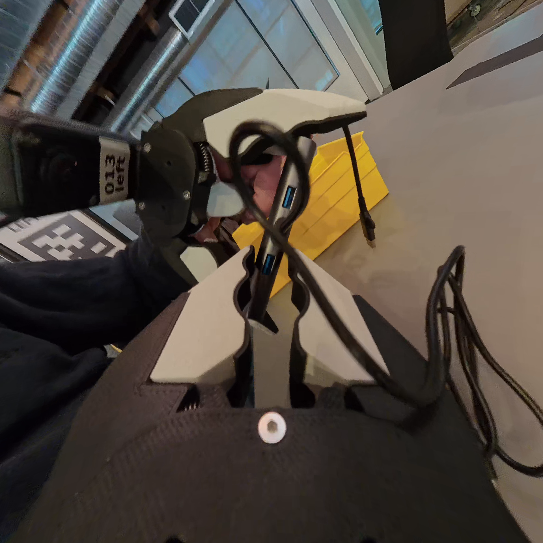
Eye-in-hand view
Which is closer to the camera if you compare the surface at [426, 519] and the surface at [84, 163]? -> the surface at [426, 519]
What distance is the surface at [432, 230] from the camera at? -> ~246 millimeters
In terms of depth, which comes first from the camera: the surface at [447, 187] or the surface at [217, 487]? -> the surface at [217, 487]
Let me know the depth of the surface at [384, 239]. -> ~294 millimeters
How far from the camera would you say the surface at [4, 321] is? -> ~263 millimeters
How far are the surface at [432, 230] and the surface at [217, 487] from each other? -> ~287 millimeters
